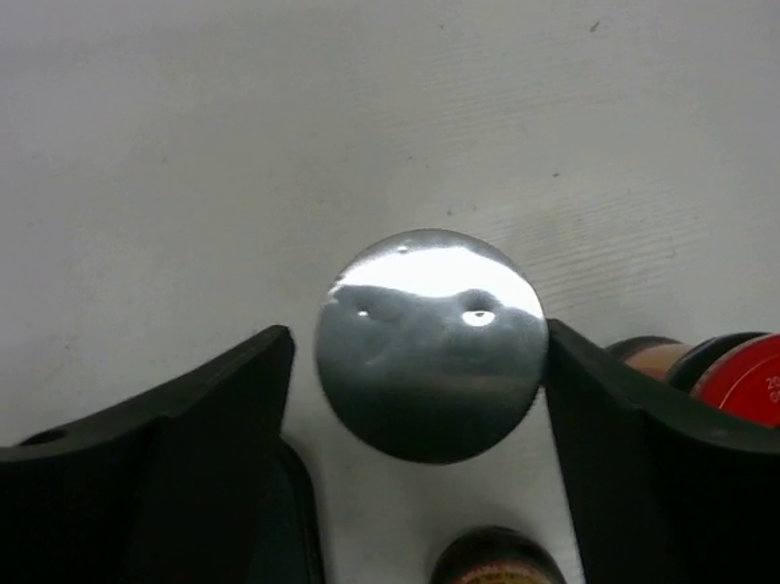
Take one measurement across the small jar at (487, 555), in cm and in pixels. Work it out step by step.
True size ≈ 5.0 cm
Edges: (442, 555), (549, 555)
Size in the image = 549 - 442 = 107 px
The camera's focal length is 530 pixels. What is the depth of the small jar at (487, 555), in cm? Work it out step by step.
Distance from the camera = focal length * true size / size in the image = 530 * 5.0 / 107 = 24.8 cm
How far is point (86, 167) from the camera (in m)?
0.30
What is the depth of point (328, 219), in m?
0.29
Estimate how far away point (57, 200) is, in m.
0.29
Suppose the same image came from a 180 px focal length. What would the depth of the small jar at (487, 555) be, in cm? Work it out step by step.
Distance from the camera = focal length * true size / size in the image = 180 * 5.0 / 107 = 8.4 cm
